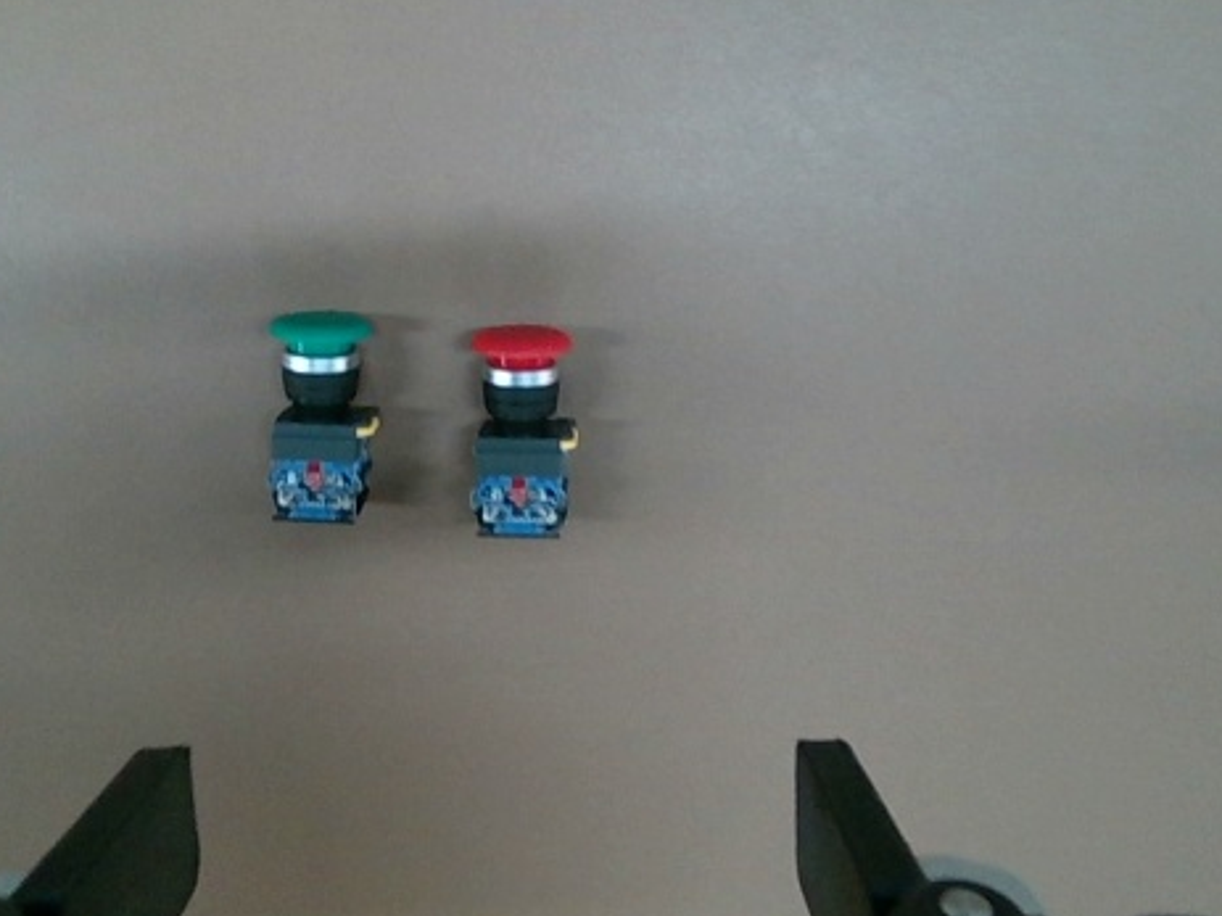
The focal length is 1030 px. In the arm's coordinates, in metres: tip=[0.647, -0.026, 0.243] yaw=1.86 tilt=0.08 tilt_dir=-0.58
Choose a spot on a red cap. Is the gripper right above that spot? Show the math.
Red cap: pixel (518, 347)
Where the gripper would land: (567, 445)
Error right in the picture ≈ -0.017 m
Error up in the picture ≈ 0.038 m
Picture right, in the arm's axes = (cos(yaw), sin(yaw)) = (cos(1.86), sin(1.86)) = (-0.285, 0.958)
Picture up, in the arm's axes = (-sin(yaw), cos(yaw)) = (-0.958, -0.285)
Move = error right × picture right + error up × picture up = -0.017 × (-0.285, 0.958) + 0.038 × (-0.958, -0.285) = (-0.032, -0.027) m
New position = tip + move = (0.647, -0.026) + (-0.032, -0.027) = (0.615, -0.053) m
Distance to move = √((-0.032)² + (-0.027)²) = 0.042 m
Lined up (within 0.02 m)? 0.042 ≥ 0.02, so no
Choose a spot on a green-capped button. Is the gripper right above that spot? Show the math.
Green-capped button: pixel (320, 333)
Where the gripper would land: (567, 445)
Error right in the picture ≈ -0.090 m
Error up in the picture ≈ 0.044 m
Picture right, in the arm's axes = (cos(yaw), sin(yaw)) = (cos(1.86), sin(1.86)) = (-0.285, 0.958)
Picture up, in the arm's axes = (-sin(yaw), cos(yaw)) = (-0.958, -0.285)
Move = error right × picture right + error up × picture up = -0.090 × (-0.285, 0.958) + 0.044 × (-0.958, -0.285) = (-0.017, -0.099) m
New position = tip + move = (0.647, -0.026) + (-0.017, -0.099) = (0.630, -0.125) m
Distance to move = √((-0.017)² + (-0.099)²) = 0.100 m
Lined up (within 0.02 m)? 0.100 ≥ 0.02, so no
